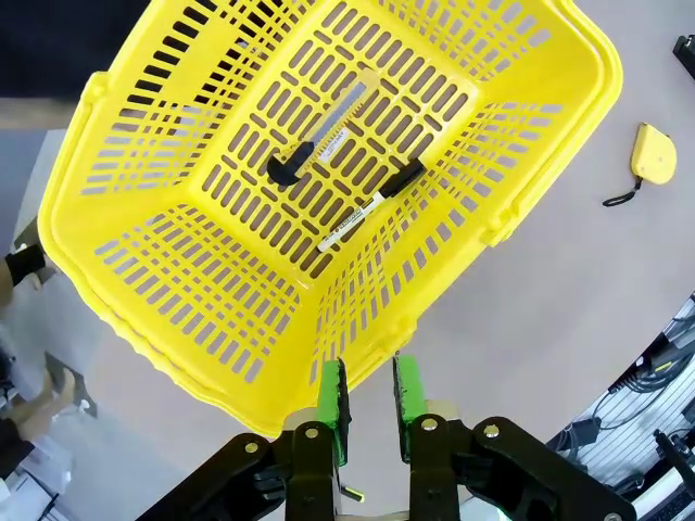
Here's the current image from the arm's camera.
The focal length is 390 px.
Query: What is the Euclidean distance between point <484, 255> and the white marker at <367, 205>? Tell me briefly.
Result: Looks like 14 centimeters.
Query: How far does the camera sit from the yellow-and-black utility knife at <317, 132>? Answer in a sentence.
Result: It's about 37 centimeters away.
Query: Estimate the distance that separates the yellow-and-black utility knife at <317, 132> and point <332, 490>. Tell me briefly.
Result: Approximately 34 centimeters.
Query: Determine whether point <332, 490> or the white marker at <367, 205> is closer to the camera. Tell me briefly.
Result: Point <332, 490>, it seems.
